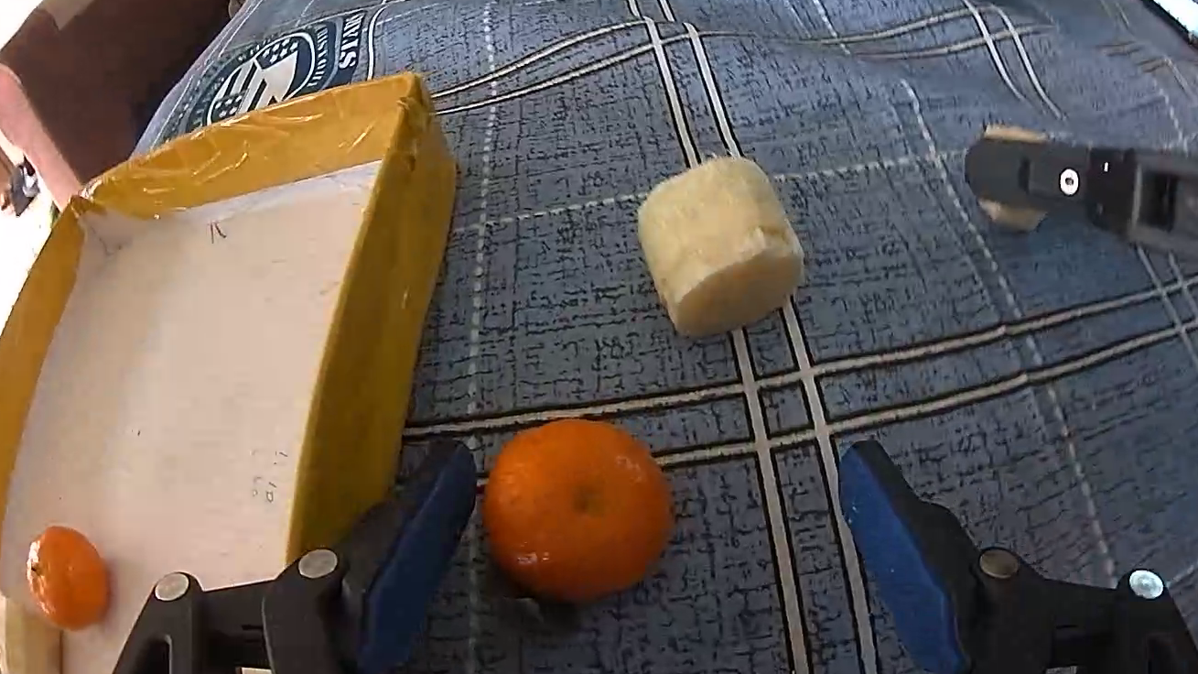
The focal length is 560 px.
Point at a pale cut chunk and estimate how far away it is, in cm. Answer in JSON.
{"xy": [723, 251], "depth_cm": 12.3}
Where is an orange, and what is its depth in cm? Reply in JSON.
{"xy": [576, 507], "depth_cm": 9.4}
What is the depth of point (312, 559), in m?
0.067
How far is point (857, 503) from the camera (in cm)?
9.8
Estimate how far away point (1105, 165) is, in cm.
9.8
